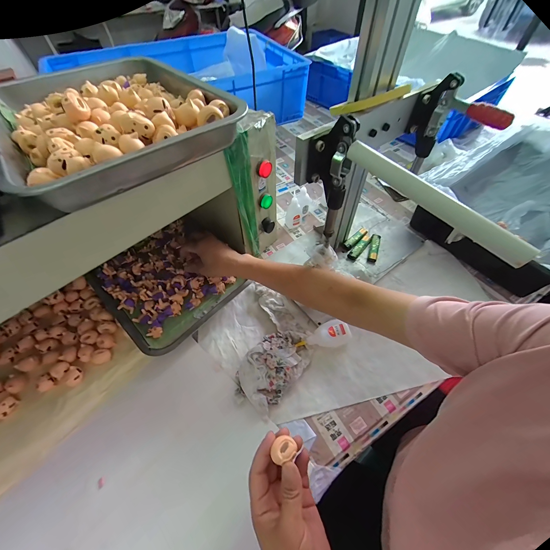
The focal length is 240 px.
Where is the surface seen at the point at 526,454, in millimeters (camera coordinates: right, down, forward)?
(187, 133, 178)

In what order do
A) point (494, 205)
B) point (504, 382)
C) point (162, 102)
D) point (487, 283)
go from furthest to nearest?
point (494, 205) → point (487, 283) → point (162, 102) → point (504, 382)

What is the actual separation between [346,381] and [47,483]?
45.4cm

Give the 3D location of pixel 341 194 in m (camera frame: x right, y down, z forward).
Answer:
(0.090, -0.109, 0.324)

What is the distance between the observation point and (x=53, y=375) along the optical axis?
0.394 metres

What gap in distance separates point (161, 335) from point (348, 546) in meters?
0.442

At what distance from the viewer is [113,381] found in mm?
405

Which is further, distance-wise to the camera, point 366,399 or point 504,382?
point 366,399

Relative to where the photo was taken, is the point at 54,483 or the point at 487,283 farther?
the point at 487,283

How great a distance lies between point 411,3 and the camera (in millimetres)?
265

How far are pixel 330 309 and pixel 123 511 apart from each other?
39.6 cm

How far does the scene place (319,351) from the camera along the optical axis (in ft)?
1.429

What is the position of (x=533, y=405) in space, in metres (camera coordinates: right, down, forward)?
(0.193, 0.097, 0.178)

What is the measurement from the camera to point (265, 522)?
25.2 centimetres

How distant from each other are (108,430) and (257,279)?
329mm

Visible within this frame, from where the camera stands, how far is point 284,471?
260mm

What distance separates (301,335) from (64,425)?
0.399m

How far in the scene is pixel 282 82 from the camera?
25.24 inches

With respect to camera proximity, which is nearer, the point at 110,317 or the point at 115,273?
the point at 110,317

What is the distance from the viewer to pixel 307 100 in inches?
42.01

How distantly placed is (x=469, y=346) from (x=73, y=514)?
522 millimetres

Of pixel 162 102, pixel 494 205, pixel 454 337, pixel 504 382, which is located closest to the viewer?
pixel 504 382

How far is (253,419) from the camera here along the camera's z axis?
0.376m
